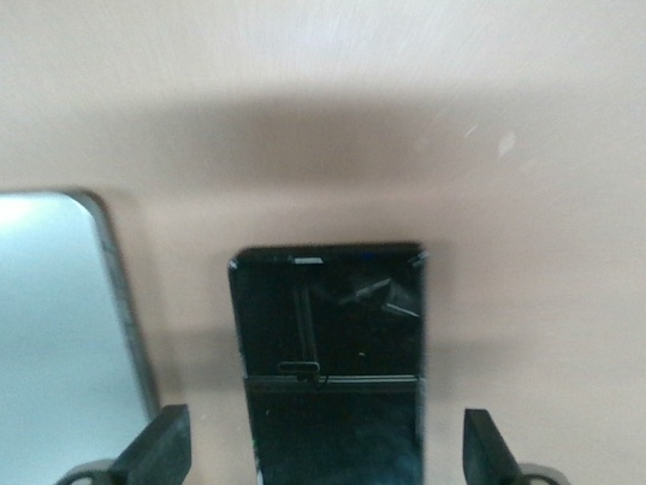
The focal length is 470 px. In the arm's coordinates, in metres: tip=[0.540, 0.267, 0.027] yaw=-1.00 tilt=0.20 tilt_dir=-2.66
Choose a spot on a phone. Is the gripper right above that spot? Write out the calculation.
Phone: pixel (330, 370)
Going straight down, the gripper lands at: (334, 395)
Offset right in the picture ~ -0.001 m
Offset up in the picture ~ 0.011 m
Picture right, in the arm's axes = (cos(yaw), sin(yaw)) = (cos(-1.00), sin(-1.00)) = (0.540, -0.841)
Picture up, in the arm's axes = (-sin(yaw), cos(yaw)) = (0.841, 0.540)
Move = offset right * picture right + offset up * picture up = -0.001 * (0.540, -0.841) + 0.011 * (0.841, 0.540) = (0.009, 0.007) m
Target = tip + move = (0.540, 0.267) + (0.009, 0.007) = (0.549, 0.274) m
Distance to move = sqrt(0.009**2 + 0.007**2) = 0.011 m
Lined up (within 0.02 m)? 0.011 < 0.02, so yes
